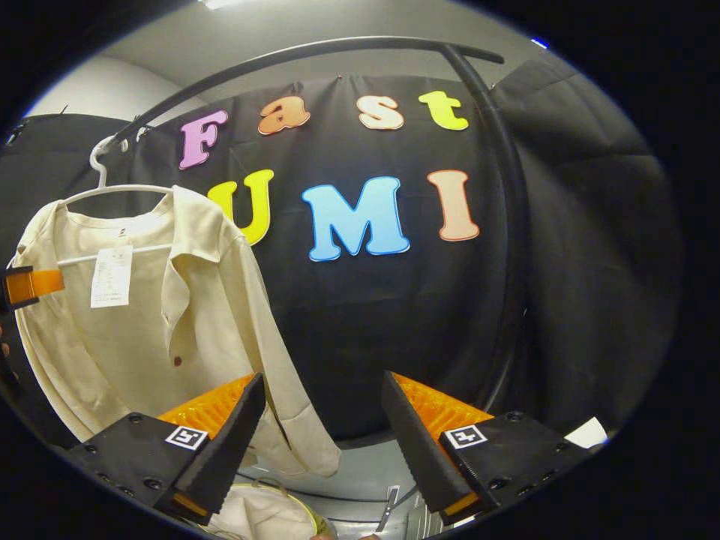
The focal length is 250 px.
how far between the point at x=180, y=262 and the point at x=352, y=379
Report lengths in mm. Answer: 929 mm
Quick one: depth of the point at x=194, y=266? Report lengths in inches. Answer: 9.4 in
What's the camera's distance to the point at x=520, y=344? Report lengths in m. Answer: 0.857 m
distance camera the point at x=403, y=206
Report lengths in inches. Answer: 35.0 in
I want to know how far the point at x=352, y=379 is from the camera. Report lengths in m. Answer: 0.948 m
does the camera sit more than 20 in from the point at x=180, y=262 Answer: No
